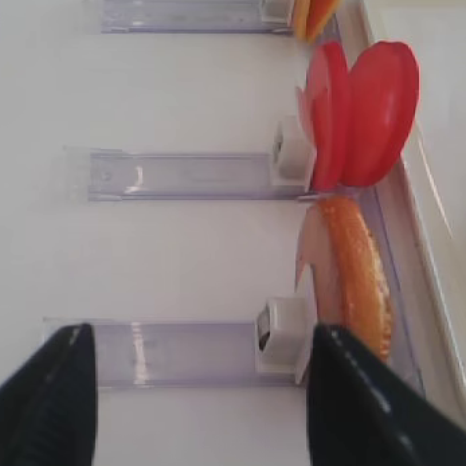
What's the straight-line gap from fingertip to the tomato slice @ 327,87? Answer in a sentence.
The tomato slice @ 327,87 is located 9.6in from the end effector's fingertips.

